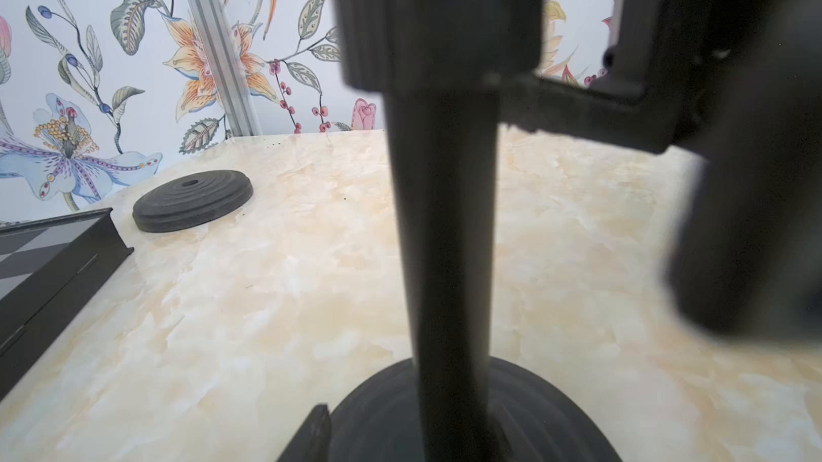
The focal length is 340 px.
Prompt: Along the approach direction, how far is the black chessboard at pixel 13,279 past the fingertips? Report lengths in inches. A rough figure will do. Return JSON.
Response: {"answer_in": 4}

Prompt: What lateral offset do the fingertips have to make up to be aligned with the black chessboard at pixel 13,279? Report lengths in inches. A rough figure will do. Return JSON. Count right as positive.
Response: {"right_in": -9}

